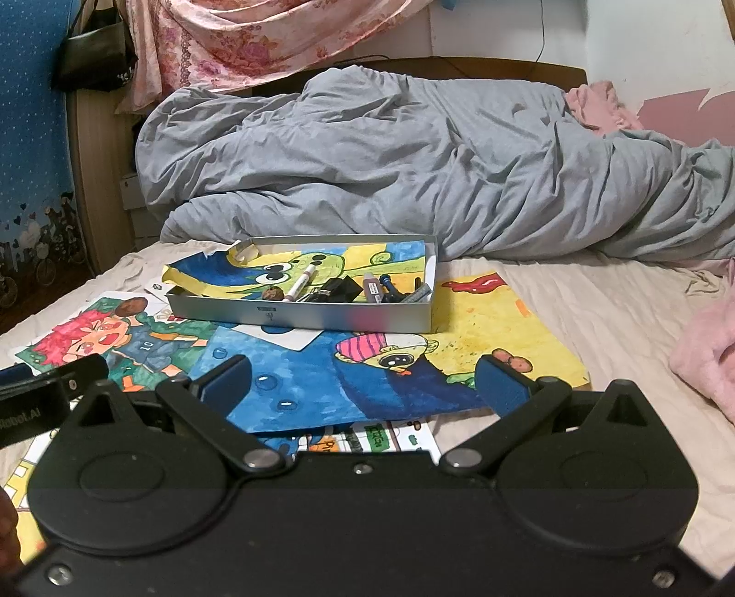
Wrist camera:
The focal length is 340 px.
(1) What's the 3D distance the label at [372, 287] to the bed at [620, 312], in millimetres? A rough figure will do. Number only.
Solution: 316
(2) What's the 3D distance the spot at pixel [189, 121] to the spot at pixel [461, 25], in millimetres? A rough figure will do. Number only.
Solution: 1131
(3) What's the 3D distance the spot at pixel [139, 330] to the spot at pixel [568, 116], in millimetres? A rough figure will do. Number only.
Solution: 1039
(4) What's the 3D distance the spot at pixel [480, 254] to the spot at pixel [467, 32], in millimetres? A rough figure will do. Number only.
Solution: 1175
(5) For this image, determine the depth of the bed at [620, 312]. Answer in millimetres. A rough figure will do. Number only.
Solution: 329
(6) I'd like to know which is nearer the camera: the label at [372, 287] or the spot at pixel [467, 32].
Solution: label at [372, 287]
